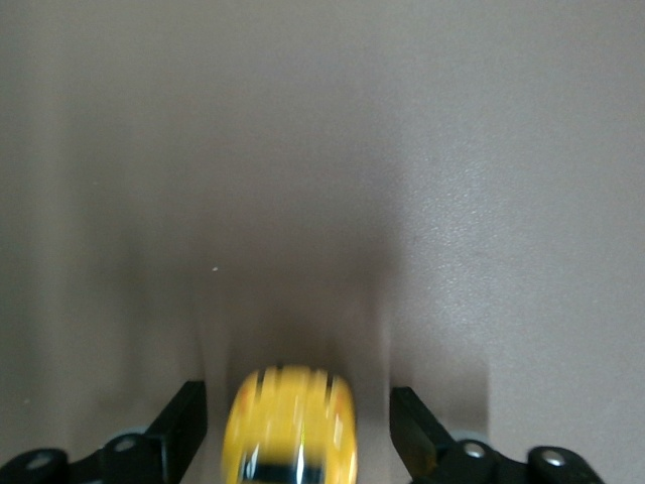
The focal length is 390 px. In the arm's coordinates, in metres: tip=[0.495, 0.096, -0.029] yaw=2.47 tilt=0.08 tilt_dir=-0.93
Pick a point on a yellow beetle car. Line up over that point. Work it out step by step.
Yellow beetle car: at (289, 434)
Where the gripper would land: (301, 394)
Error right in the picture ≈ 0.004 m
Error up in the picture ≈ 0.010 m (measured parallel to the ground, though from here the point appears below the landing spot)
Picture right, in the arm's axes = (cos(yaw), sin(yaw)) = (cos(2.47), sin(2.47)) = (-0.783, 0.622)
Picture up, in the arm's axes = (-sin(yaw), cos(yaw)) = (-0.622, -0.783)
Move = error right * picture right + error up * picture up = 0.004 * (-0.783, 0.622) + 0.010 * (-0.622, -0.783) = (-0.009, -0.005) m
Goal = tip + move = (0.495, 0.096) + (-0.009, -0.005) = (0.486, 0.091) m
Distance to move = sqrt((-0.009)^2 + (-0.005)^2) = 0.010 m
Lined up before moving (within 0.02 m)? 0.010 < 0.02, so yes
